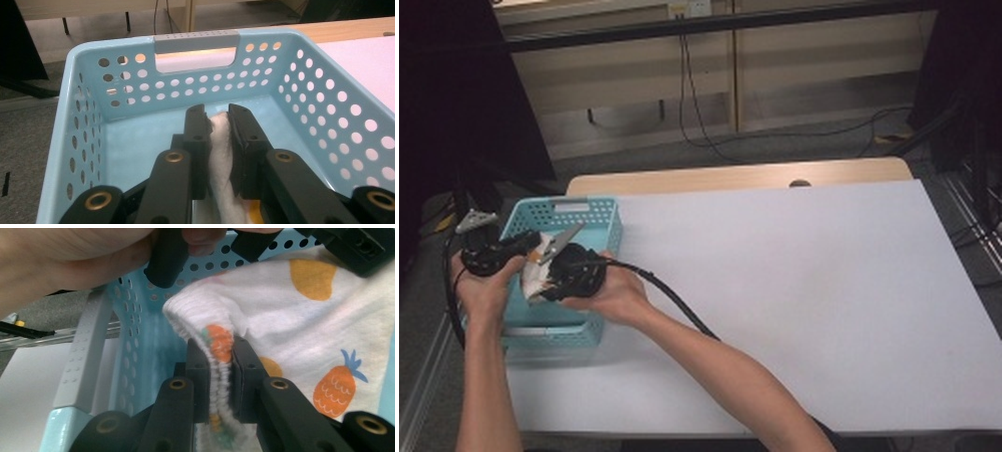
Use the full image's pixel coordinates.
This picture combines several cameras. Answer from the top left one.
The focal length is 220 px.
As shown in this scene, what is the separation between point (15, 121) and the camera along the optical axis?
100.3cm

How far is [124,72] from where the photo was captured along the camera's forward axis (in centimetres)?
19.2

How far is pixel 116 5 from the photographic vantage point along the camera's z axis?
1.19 m

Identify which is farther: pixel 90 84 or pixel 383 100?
pixel 383 100

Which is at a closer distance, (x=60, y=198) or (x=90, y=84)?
(x=60, y=198)

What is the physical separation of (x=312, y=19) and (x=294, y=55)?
151.5cm

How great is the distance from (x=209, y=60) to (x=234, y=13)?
174.9 centimetres

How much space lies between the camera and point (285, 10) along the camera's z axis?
1975 millimetres

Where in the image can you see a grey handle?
(196, 41)

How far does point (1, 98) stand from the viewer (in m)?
1.07

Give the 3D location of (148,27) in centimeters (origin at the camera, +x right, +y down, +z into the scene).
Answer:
(-35.1, -60.7, 155.5)

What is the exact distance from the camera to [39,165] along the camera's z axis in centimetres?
88.7

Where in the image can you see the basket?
(335, 104)

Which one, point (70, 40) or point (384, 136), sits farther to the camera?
point (70, 40)

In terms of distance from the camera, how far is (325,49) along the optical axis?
35.5cm

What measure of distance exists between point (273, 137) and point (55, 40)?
160.6 centimetres

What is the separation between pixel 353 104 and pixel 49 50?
1.59 meters

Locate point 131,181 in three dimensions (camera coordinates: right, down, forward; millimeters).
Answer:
(-56, 59, 184)

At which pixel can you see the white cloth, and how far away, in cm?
(220, 155), 8.5 cm

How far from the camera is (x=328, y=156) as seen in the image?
7.75 inches
